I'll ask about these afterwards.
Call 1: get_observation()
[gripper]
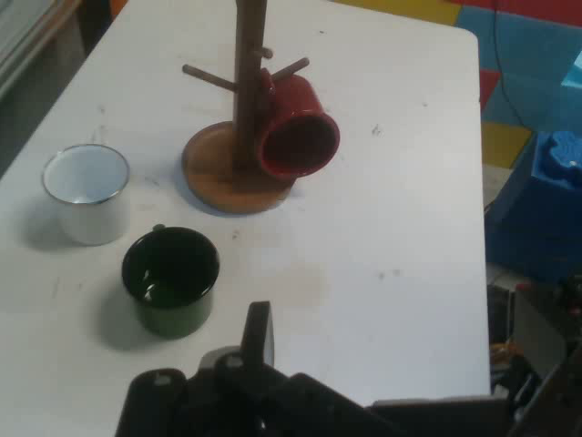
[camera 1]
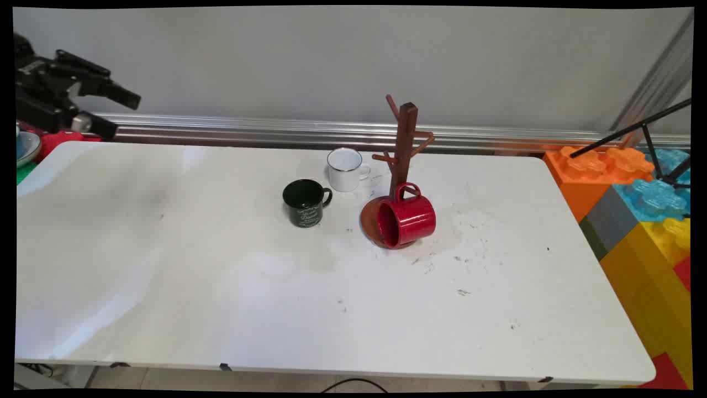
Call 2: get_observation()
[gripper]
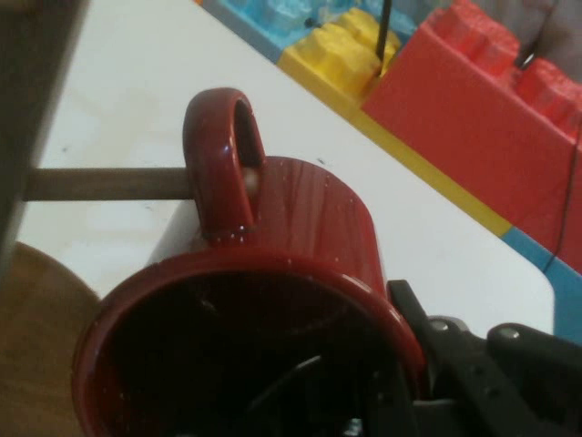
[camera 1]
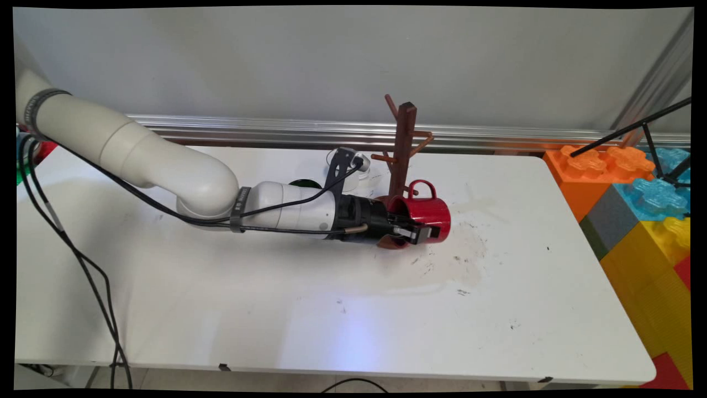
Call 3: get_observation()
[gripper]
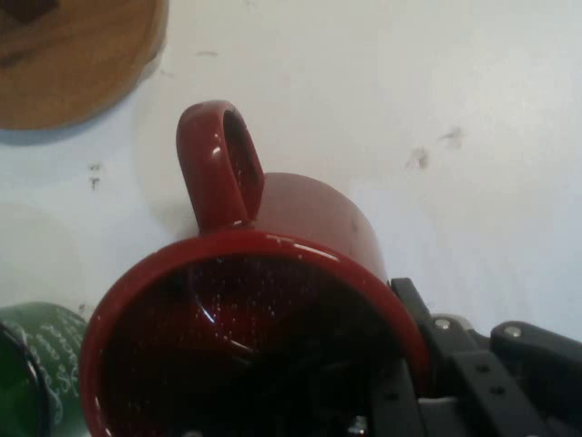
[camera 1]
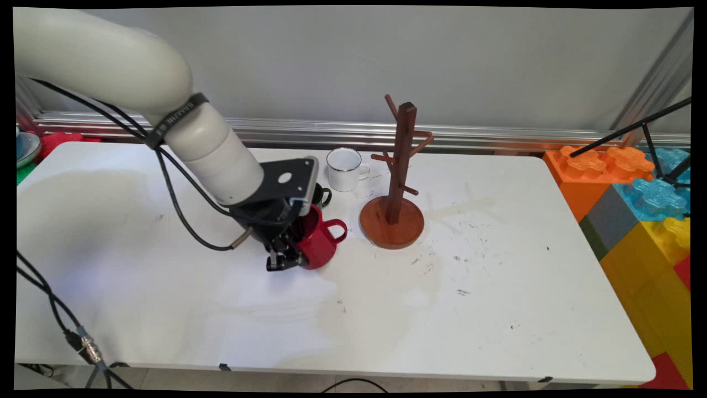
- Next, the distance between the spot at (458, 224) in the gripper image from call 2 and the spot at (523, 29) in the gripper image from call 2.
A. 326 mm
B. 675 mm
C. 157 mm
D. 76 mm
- B
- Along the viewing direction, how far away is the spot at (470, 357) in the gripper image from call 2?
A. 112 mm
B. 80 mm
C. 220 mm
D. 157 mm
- A
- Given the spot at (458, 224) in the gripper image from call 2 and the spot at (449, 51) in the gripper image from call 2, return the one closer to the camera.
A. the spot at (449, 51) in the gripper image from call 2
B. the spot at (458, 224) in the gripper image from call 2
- B
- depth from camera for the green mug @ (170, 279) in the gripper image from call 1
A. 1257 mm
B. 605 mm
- B
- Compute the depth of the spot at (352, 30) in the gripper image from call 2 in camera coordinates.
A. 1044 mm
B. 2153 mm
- A
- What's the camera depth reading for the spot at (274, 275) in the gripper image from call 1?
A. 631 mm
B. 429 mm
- A
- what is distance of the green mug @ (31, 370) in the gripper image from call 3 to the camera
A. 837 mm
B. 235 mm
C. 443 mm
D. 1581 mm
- B
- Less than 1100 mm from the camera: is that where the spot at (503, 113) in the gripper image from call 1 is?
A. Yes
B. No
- B
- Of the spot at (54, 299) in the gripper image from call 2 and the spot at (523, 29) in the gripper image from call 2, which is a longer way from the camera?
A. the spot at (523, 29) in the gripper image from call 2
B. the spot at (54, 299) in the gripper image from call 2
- A
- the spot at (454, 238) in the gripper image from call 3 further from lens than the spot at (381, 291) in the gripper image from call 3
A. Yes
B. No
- A
